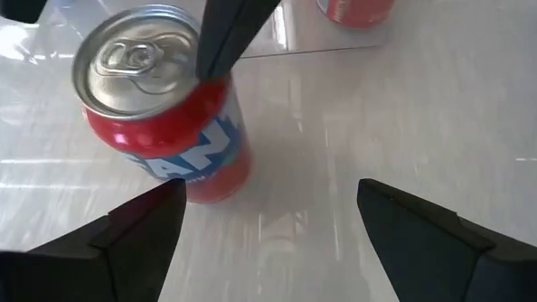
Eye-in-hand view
Prompt: Which direction and how far sideways to align the fingertips with the can at (162, 112), in millimetres? A rough figure will do.
Response: left by 41mm

Prompt: How far from the camera would you say the can at (162, 112) is, in millimetres? A rough figure will do.
Response: around 102mm

Prompt: How far is the can at (162, 112) displaced vertically from the end effector's aim, in the end effector frame, in millimetres? A rough figure will do.
Response: up by 30mm

